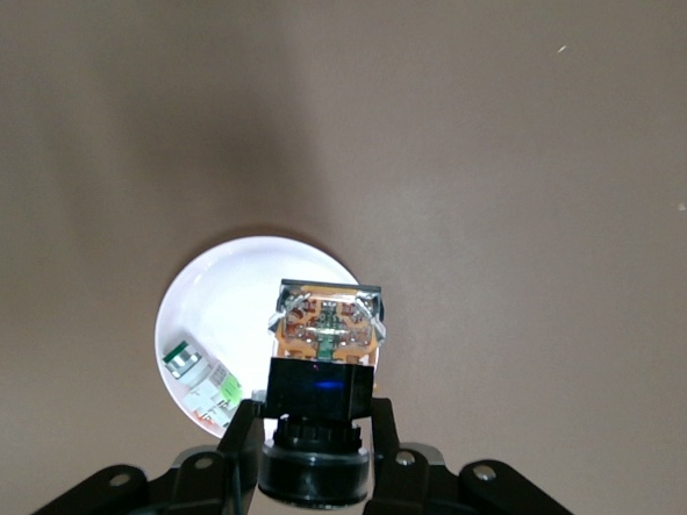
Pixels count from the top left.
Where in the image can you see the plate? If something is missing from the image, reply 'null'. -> (231, 297)
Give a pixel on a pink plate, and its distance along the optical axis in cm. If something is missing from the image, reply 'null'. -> null
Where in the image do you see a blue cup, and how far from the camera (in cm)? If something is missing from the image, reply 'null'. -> null
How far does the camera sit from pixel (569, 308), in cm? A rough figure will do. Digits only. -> 39
